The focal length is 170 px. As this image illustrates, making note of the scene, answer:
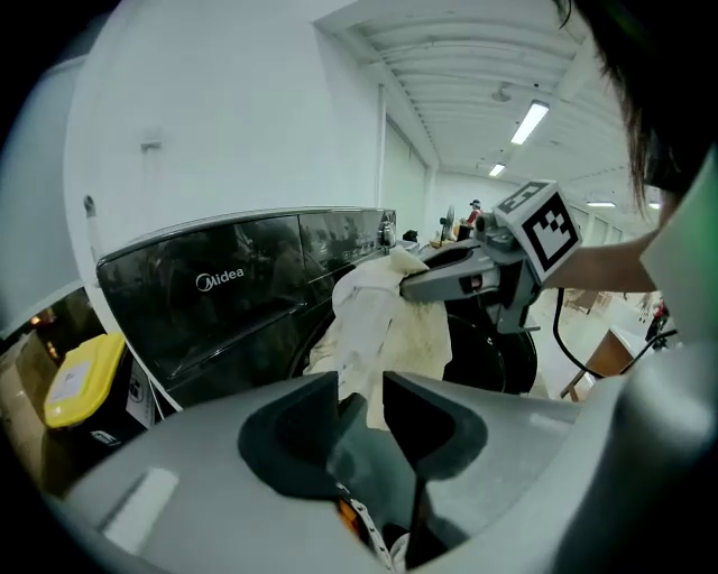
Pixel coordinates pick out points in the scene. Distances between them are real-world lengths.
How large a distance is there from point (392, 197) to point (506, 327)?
2813 millimetres

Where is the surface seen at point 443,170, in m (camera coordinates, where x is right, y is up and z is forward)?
(2.540, 3.665, 4.277)

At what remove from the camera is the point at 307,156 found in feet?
2.978

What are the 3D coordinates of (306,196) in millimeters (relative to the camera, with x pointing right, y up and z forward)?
(-363, 621, 1017)

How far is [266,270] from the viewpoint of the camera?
0.170 meters

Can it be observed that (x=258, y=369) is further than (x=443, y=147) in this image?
No

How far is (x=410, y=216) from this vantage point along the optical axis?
361.8 centimetres

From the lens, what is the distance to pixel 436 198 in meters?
4.552

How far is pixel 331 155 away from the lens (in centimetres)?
106.9

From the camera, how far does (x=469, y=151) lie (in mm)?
2927

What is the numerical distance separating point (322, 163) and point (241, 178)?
61.6cm

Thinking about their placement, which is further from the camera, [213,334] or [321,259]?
[321,259]

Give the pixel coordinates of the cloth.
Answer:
(376, 326)

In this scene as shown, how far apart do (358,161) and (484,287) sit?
5.681 feet

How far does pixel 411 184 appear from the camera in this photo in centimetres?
321.4

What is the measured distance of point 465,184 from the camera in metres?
4.112

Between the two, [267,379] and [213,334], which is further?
[267,379]

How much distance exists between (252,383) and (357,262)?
0.268m
